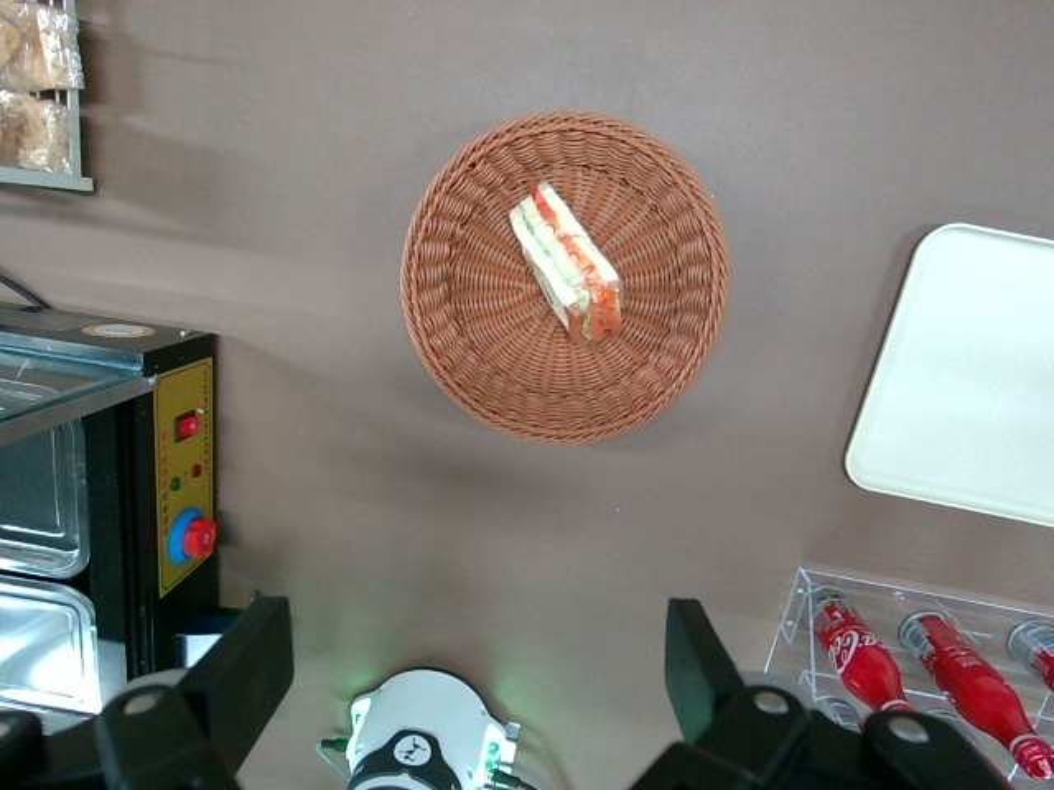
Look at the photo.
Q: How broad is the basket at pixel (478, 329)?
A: ~29.3 cm
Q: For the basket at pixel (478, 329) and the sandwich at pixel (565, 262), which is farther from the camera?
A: The basket
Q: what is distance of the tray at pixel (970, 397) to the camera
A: ~62.0 cm
